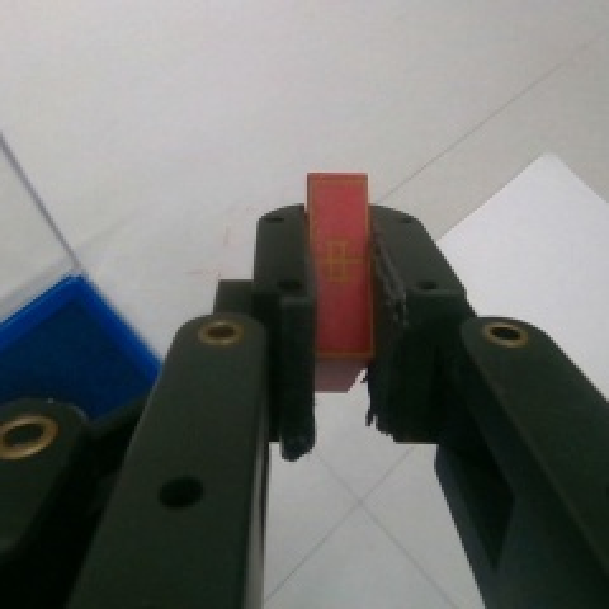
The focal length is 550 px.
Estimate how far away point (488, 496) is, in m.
0.075
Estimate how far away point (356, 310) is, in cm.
10.3
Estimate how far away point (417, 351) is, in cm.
8.6
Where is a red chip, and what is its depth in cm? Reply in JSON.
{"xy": [341, 270], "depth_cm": 10.5}
